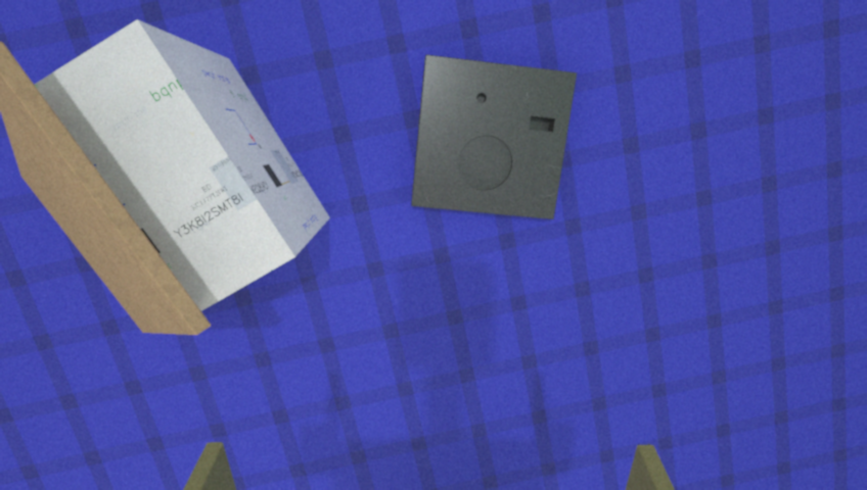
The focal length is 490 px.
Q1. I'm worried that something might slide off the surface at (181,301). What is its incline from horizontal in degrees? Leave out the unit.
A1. 38

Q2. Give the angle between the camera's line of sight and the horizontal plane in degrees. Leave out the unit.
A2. 77

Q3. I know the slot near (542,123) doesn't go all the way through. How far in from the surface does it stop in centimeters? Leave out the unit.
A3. 1.1

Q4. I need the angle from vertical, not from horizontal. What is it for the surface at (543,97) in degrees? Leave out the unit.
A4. 90

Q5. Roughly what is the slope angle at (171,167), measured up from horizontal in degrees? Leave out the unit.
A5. 0

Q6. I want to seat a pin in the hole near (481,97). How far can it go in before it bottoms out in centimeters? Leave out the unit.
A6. 0.9

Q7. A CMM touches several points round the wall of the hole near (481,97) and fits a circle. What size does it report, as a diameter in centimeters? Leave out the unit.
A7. 0.6

